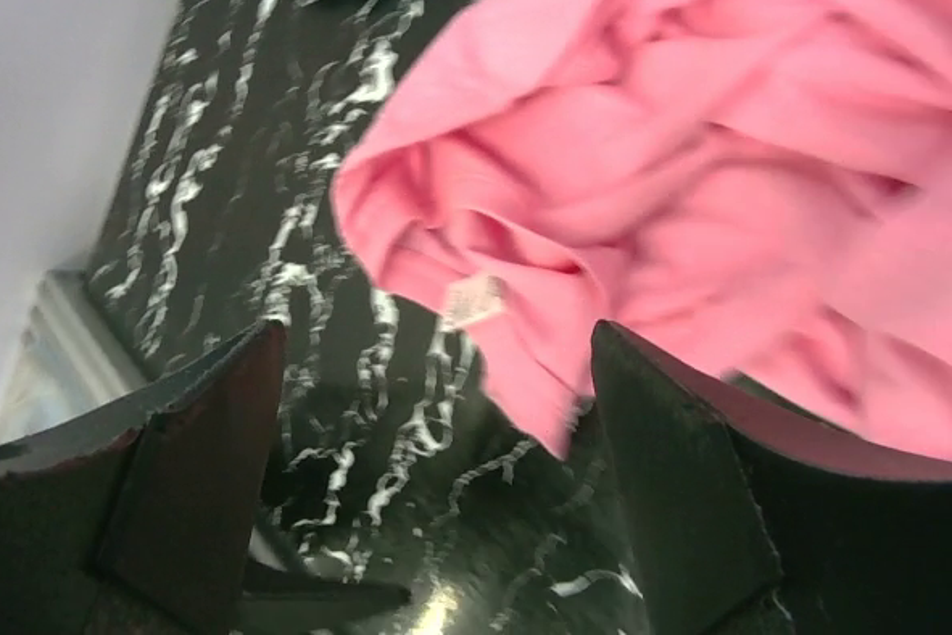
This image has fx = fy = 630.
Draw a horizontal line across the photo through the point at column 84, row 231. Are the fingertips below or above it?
below

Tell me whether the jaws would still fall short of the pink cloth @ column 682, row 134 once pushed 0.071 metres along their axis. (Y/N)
Y

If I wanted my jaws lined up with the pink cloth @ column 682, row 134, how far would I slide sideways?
99 millimetres right

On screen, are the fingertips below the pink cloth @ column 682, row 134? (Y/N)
Y

